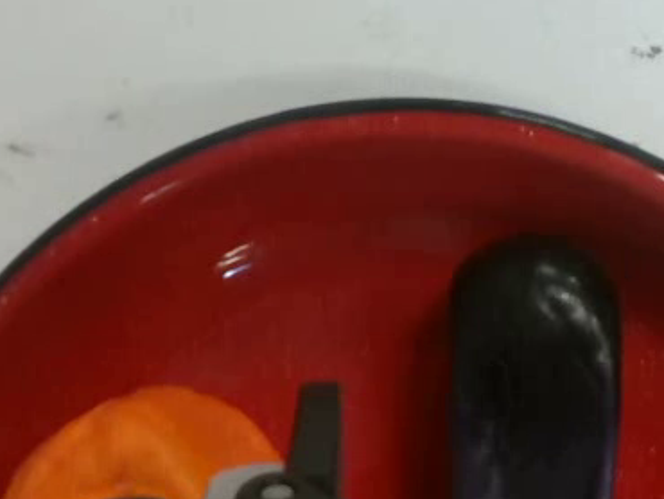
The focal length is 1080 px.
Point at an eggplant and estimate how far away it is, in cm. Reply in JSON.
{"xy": [535, 329], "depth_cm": 22.5}
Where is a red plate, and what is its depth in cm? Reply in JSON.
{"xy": [284, 252], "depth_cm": 26.9}
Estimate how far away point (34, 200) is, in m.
0.286
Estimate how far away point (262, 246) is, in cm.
26.8
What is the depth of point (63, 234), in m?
0.247
